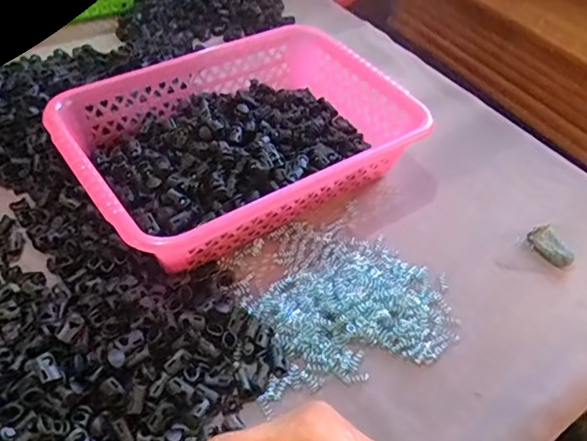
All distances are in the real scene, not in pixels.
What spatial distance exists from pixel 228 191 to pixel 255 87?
0.177 meters

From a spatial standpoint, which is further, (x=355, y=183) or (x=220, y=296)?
(x=355, y=183)

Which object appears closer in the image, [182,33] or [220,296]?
[220,296]

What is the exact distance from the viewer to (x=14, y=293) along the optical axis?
1.337 ft

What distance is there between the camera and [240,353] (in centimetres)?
38.5

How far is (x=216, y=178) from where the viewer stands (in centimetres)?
45.0

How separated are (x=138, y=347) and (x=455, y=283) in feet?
0.887

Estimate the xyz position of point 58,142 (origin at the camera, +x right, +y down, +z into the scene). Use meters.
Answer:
(-0.194, -0.064, 0.430)

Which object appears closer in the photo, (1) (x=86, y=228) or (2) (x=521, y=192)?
(1) (x=86, y=228)

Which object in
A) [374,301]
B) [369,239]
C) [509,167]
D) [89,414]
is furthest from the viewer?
[509,167]

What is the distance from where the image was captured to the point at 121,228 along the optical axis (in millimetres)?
374

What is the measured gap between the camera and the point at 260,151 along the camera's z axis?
0.484m

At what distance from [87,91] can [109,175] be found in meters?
0.083

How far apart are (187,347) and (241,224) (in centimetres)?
10.9

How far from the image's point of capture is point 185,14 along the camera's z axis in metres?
0.718

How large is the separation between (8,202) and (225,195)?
8.08 inches

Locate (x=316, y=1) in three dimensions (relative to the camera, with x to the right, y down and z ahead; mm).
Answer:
(36, -350, 835)

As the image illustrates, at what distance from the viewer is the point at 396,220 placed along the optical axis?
50.8 cm

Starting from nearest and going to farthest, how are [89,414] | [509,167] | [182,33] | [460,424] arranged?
[89,414] < [460,424] < [509,167] < [182,33]

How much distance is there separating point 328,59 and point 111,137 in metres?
0.252

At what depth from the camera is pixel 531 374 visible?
398mm

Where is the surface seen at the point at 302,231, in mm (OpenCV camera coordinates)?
(8, 10, 479)

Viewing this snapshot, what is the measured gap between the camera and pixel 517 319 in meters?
0.437
